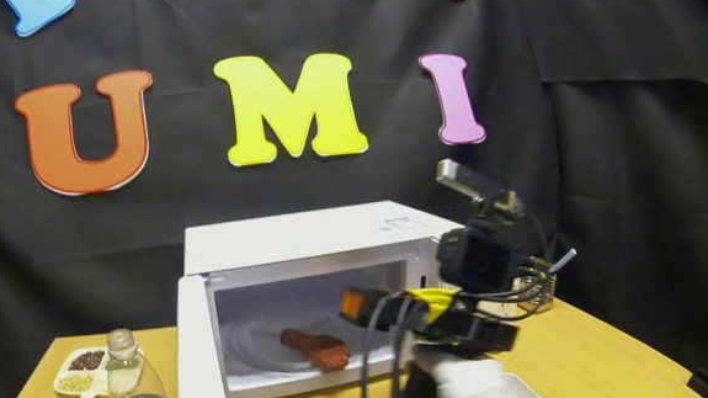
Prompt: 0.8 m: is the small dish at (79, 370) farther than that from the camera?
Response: no

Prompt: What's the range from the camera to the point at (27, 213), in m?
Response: 0.602 m

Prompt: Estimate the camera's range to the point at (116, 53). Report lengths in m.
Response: 0.710 m

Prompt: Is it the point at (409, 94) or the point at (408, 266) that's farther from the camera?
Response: the point at (409, 94)

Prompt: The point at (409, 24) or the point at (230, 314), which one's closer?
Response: the point at (230, 314)

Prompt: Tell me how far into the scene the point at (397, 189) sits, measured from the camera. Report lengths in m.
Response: 1.020 m

